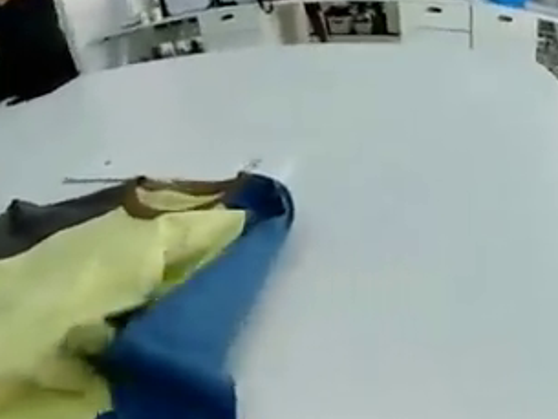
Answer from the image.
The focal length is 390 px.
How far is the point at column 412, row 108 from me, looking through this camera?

The depth is 48.5 cm.

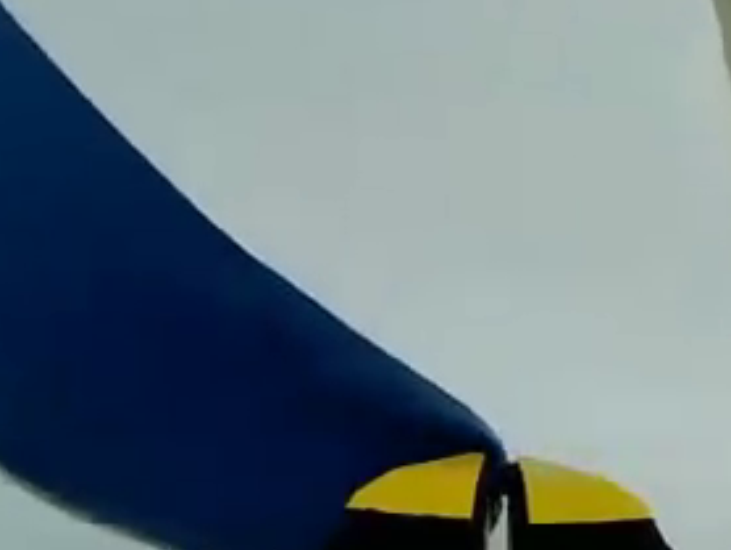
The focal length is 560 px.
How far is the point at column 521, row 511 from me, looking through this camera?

The depth is 8.9 cm.

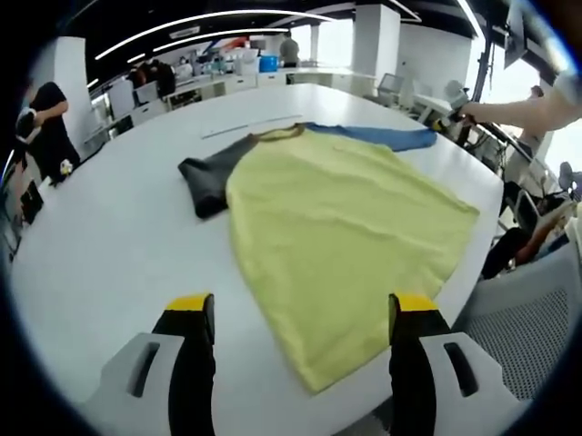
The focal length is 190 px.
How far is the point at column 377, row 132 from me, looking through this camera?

The depth is 43.5 cm.

